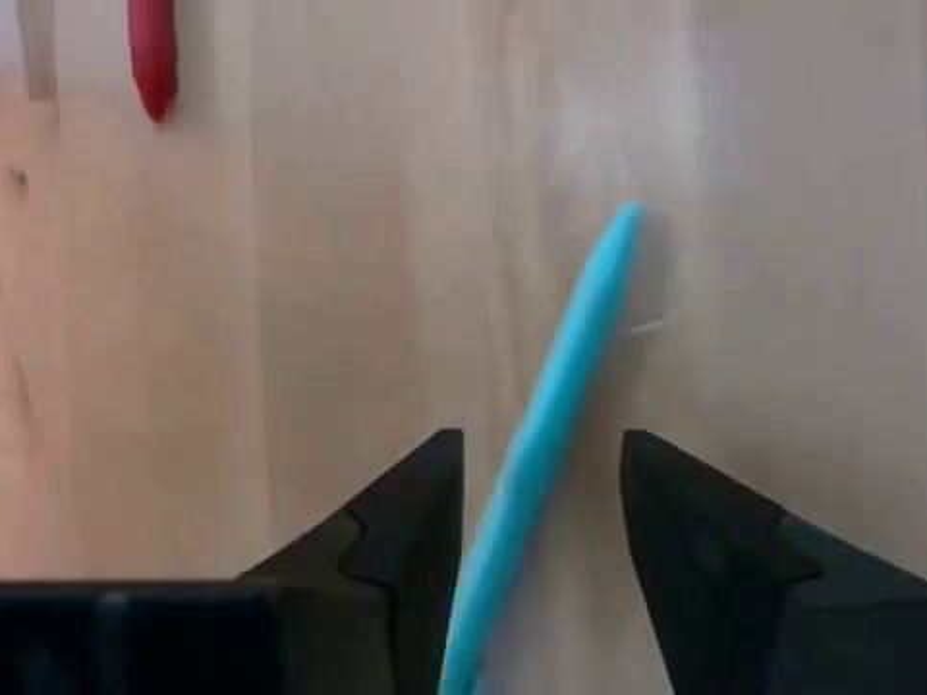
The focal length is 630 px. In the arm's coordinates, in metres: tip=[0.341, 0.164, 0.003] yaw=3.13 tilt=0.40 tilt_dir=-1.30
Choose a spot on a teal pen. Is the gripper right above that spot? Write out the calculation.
Teal pen: at (555, 414)
Where the gripper would land: (556, 455)
Error right in the picture ≈ 0.000 m
Error up in the picture ≈ 0.008 m
Picture right, in the arm's axes = (cos(yaw), sin(yaw)) = (cos(3.13), sin(3.13)) = (-1.000, 0.012)
Picture up, in the arm's axes = (-sin(yaw), cos(yaw)) = (-0.012, -1.000)
Move = error right × picture right + error up × picture up = 0.000 × (-1.000, 0.012) + 0.008 × (-0.012, -1.000) = (0.000, -0.008) m
New position = tip + move = (0.341, 0.164) + (0.000, -0.008) = (0.341, 0.156) m
Distance to move = √(0.000² + (-0.008)²) = 0.008 m
Lined up (within 0.02 m)? 0.008 < 0.02, so yes
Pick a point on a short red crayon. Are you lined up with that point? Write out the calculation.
Short red crayon: at (155, 56)
Where the gripper would land: (556, 455)
Error right in the picture ≈ -0.080 m
Error up in the picture ≈ 0.081 m
Picture right, in the arm's axes = (cos(yaw), sin(yaw)) = (cos(3.13), sin(3.13)) = (-1.000, 0.012)
Picture up, in the arm's axes = (-sin(yaw), cos(yaw)) = (-0.012, -1.000)
Move = error right × picture right + error up × picture up = -0.080 × (-1.000, 0.012) + 0.081 × (-0.012, -1.000) = (0.079, -0.082) m
New position = tip + move = (0.341, 0.164) + (0.079, -0.082) = (0.420, 0.082) m
Distance to move = √(0.079² + (-0.082)²) = 0.114 m
Lined up (within 0.02 m)? 0.114 ≥ 0.02, so no
